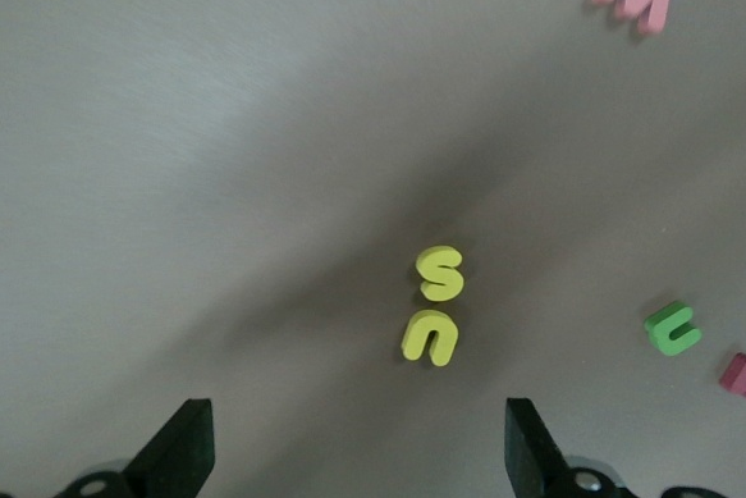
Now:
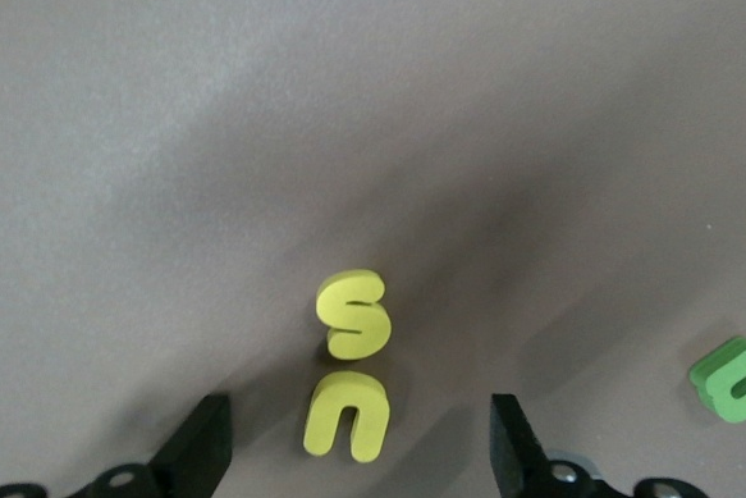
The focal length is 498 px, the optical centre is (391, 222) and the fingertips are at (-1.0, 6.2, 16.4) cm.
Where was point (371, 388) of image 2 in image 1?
[447, 320]
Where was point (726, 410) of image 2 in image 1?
[665, 347]
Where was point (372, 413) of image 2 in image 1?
[447, 335]
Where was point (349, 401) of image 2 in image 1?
[434, 327]
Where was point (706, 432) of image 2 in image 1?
[652, 362]
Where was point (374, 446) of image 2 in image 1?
[446, 356]
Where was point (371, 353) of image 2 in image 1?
[450, 298]
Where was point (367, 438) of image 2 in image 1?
[443, 351]
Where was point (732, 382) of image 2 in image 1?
[670, 329]
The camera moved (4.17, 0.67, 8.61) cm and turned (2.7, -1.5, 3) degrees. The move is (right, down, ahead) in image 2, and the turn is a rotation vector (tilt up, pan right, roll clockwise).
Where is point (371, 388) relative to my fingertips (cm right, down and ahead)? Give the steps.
Match in image 1: (447, 320)
Lens distortion: small
With the camera's turn undone = (447, 320) rotated by (-2.7, 1.5, -3) degrees = (467, 342)
Disparity in x = 467 - 371 = 96 px
Pixels from centre = 467 - 391 = 76 px
Depth = (focal length * move right - pixels from centre * move ahead) / disparity = (498 * 4.17 - 76 * 8.61) / 96 = (2076.66 - 654.36) / 96 = 1422.3 / 96 = 14.8 cm
Right of the camera = (x - centre x) * depth / focal length = (371 - 391) * 14.8 / 498 = -0.6 cm
Down from the camera = (y - centre y) * depth / focal length = (388 - 222) * 14.8 / 498 = 4.9 cm
Offset = (right, down, depth) - fingertips = (-0.6, 4.9, 14.8) - (-1.0, 6.2, 16.4) = (0.4, -1.3, -1.6) cm
Between the fingers? maybe
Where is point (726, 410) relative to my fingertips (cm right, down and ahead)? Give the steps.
Match in image 1: (665, 347)
Lens distortion: small
With the camera's turn undone = (665, 347) rotated by (-2.7, 1.5, -3) degrees = (693, 359)
Disparity in y = 359 - 410 = -51 px
Pixels from centre = 359 - 222 = 137 px
Depth = (focal length * move down - pixels from centre * move ahead) / disparity = (498 * 0.67 - 137 * 8.61) / (-51) = (333.66 - 1179.57) / (-51) = -845.91 / (-51) = 16.6 cm
Right of the camera ≈ 11.3 cm
Down from the camera ≈ 6.4 cm
Offset = (right, down, depth) - fingertips = (11.3, 6.4, 16.6) - (-1.0, 6.2, 16.4) = (12.3, 0.2, 0.2) cm
Between the fingers? no
